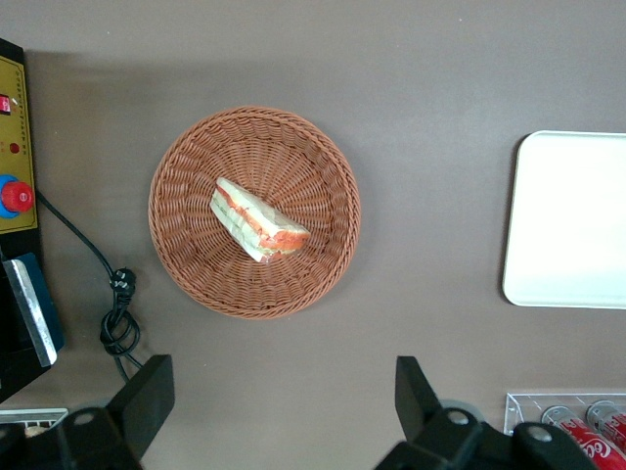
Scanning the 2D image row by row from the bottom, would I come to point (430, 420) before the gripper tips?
Yes
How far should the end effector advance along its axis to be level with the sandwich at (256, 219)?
Approx. 0.313m
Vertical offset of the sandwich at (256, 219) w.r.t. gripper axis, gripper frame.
0.026m up
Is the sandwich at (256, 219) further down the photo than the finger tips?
No
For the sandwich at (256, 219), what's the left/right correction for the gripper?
0.059m left
